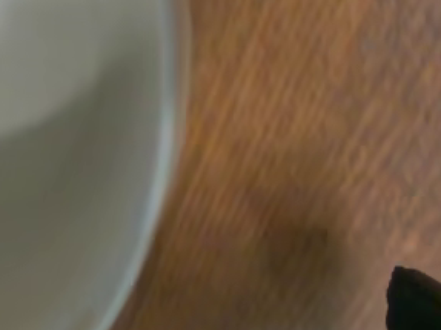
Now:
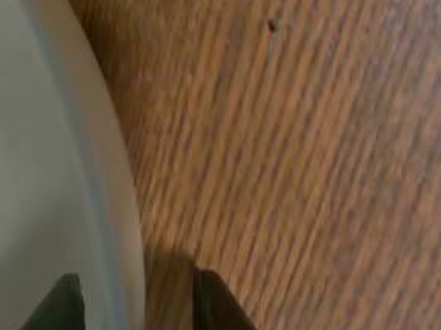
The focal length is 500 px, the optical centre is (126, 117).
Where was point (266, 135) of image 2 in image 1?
[304, 7]
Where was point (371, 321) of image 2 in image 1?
[367, 168]
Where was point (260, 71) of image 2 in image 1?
out of view
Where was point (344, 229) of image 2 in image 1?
[357, 90]
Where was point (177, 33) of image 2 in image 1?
out of view
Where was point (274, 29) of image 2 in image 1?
out of view
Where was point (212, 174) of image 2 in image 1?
[255, 38]
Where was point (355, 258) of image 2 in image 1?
[362, 115]
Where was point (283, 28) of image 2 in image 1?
out of view
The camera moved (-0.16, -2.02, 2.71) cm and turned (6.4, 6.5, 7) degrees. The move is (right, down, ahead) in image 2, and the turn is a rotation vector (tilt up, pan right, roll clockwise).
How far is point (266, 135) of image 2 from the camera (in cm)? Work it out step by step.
In image 1: (304, 7)
Lens distortion: small
Without the rotation = (304, 7) rotated by (-6.4, -6.5, -7) degrees = (229, 50)
Parallax in y = 50 − 135 = -85 px
Pixels from centre = 50 − 117 = -67 px
Depth = (focal length × move down − pixels from centre × move ahead) / parallax = (500 × (-2.02) − (-67) × 2.71) / (-85) = (-1010 − (-181.57)) / (-85) = -828.43 / (-85) = 9.7 cm
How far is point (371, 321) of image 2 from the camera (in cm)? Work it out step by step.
In image 1: (367, 168)
Lens distortion: small
Without the rotation = (367, 168) rotated by (-6.4, -6.5, -7) degrees = (311, 196)
Parallax in y = 196 − 321 = -125 px
Pixels from centre = 196 − 117 = 79 px
Depth = (focal length × move down − pixels from centre × move ahead) / parallax = (500 × (-2.02) − 79 × 2.71) / (-125) = (-1010 − 214.09) / (-125) = -1224.09 / (-125) = 9.8 cm
